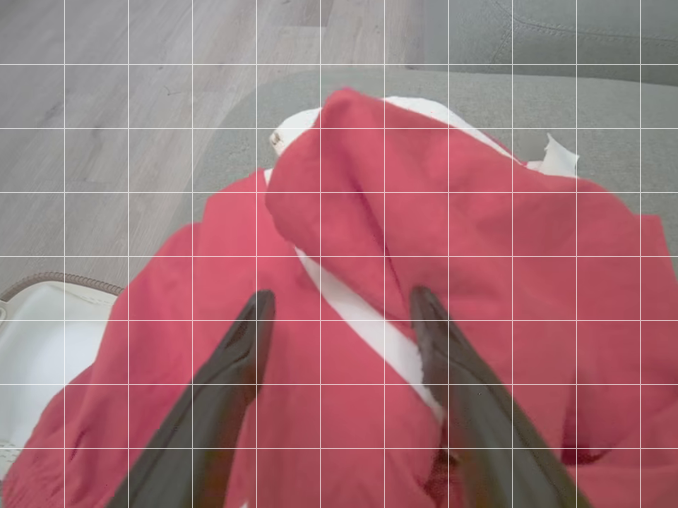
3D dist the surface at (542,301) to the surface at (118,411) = 15.9 cm.
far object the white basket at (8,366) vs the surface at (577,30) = The white basket at (8,366).
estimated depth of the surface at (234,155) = 26.6 cm.
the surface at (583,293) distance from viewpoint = 13.0 cm.
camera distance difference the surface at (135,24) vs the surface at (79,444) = 95.1 cm.
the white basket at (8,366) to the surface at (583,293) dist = 63.1 cm.
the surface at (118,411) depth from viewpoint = 12.6 cm.
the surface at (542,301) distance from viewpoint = 11.4 cm.
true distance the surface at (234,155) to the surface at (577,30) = 39.7 cm.
